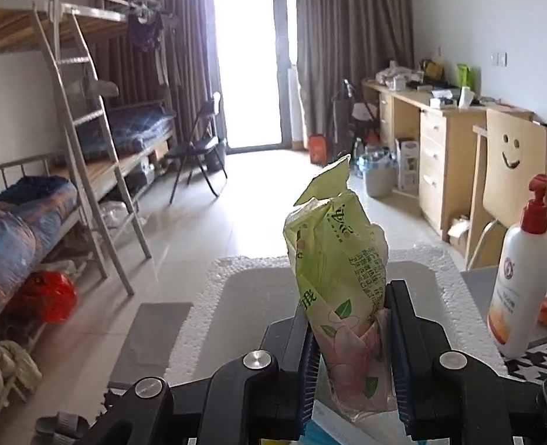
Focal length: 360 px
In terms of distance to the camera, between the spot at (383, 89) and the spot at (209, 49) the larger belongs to the spot at (209, 49).
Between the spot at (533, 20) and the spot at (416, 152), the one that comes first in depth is the spot at (533, 20).
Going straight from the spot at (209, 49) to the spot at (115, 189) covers 1.8 meters.
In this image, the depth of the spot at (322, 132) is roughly 3.5 meters.
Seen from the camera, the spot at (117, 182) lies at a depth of 2.0 meters.
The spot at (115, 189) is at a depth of 2.5 meters.
